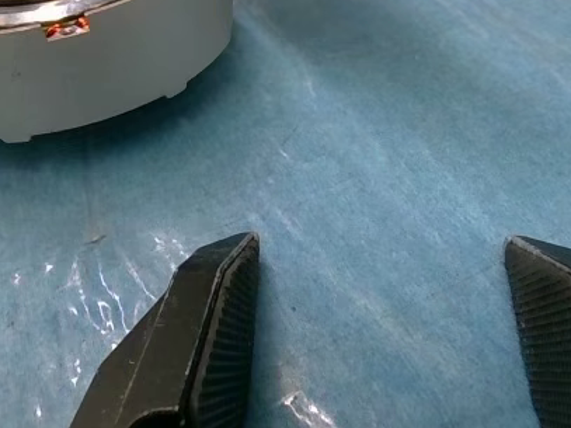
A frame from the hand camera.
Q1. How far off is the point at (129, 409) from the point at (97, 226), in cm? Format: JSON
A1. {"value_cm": 6.5}

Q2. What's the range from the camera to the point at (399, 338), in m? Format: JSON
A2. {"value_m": 0.099}

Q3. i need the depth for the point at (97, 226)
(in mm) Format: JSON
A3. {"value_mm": 122}

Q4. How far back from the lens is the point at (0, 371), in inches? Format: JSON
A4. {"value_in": 4.0}

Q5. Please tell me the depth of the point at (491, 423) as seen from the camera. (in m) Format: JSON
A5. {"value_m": 0.088}

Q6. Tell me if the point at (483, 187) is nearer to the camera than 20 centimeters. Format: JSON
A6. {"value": true}

